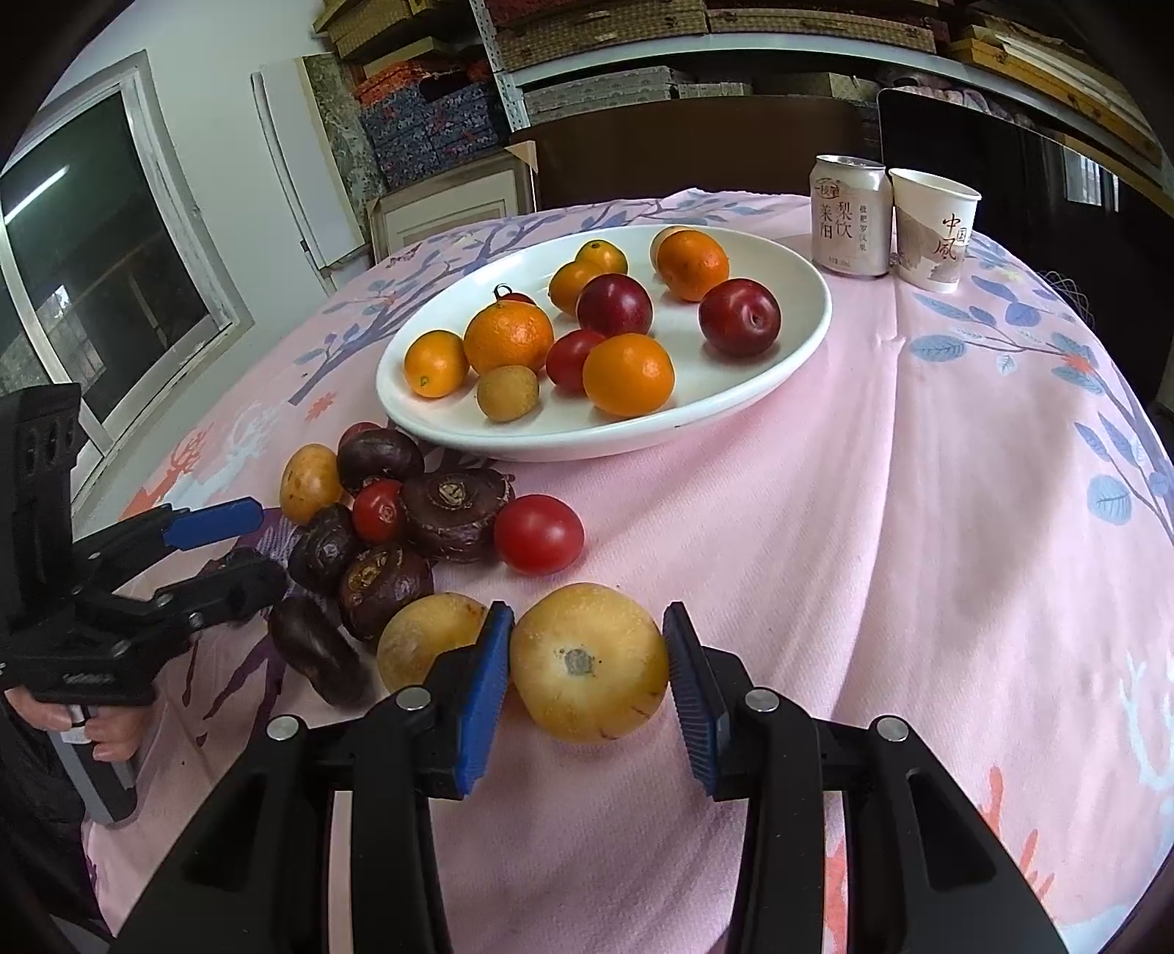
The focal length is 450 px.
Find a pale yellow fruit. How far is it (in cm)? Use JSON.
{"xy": [588, 657], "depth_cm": 10.2}
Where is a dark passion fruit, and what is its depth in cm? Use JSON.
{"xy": [450, 511], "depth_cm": 15.8}
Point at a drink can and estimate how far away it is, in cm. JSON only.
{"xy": [850, 190], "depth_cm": 21.6}
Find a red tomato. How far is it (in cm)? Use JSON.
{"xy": [536, 531], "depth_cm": 14.7}
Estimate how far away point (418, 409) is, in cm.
21.8
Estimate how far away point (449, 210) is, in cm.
108.8
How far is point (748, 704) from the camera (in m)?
0.075
